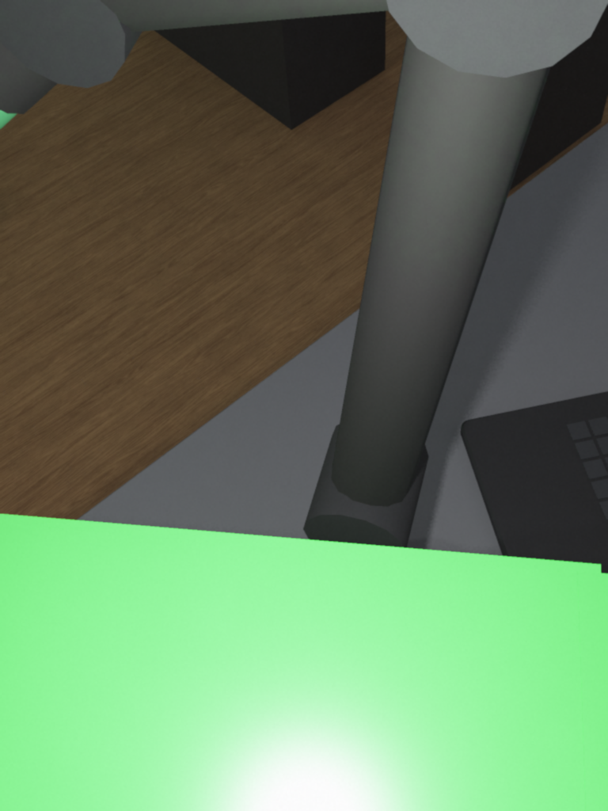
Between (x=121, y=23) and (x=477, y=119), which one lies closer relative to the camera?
(x=477, y=119)

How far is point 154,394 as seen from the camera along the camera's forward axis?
1917mm

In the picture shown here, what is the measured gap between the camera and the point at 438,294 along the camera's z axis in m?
0.40

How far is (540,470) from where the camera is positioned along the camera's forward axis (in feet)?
2.62

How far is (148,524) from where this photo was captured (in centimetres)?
80.5

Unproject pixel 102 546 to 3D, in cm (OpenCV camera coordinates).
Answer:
(-7.2, 5.1, 34.7)

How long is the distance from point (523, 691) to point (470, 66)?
196mm

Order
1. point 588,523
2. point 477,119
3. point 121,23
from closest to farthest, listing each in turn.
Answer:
point 477,119
point 121,23
point 588,523

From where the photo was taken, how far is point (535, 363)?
871mm

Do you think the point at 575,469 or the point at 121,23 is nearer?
the point at 121,23

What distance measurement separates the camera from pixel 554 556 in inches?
29.71

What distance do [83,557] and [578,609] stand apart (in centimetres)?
17.2

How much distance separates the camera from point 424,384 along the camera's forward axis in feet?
1.52

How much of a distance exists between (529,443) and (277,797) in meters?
0.56

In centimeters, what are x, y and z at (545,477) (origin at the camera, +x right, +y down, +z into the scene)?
(19.8, 5.9, 79.3)

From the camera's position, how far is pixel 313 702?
0.31m

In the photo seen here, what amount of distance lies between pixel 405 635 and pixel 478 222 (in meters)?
0.16

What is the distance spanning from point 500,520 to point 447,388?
0.465ft

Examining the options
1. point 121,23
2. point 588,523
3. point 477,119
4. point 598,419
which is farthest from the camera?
point 598,419

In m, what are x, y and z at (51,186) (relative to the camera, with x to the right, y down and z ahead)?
(-0.590, -0.512, 2.263)

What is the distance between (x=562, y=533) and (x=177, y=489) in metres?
0.32

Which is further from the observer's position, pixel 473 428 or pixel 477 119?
pixel 473 428

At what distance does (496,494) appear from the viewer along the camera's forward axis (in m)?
0.79
